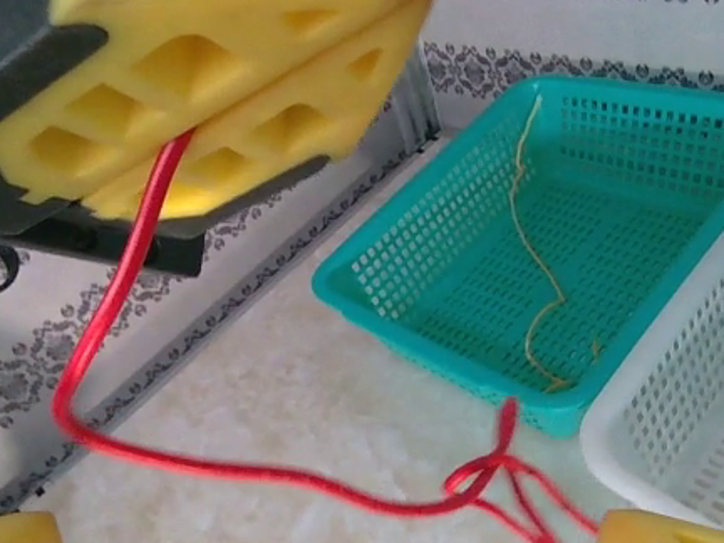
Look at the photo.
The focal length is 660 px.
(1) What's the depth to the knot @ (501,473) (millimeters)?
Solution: 506 millimeters from the camera.
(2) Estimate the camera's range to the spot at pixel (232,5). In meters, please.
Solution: Its depth is about 0.07 meters.
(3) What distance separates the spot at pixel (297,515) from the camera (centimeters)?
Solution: 53 centimeters.
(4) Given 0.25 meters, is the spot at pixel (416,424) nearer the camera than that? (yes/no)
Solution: no
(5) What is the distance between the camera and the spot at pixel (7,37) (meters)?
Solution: 0.07 meters.
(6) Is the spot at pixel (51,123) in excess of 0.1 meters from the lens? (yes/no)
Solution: no
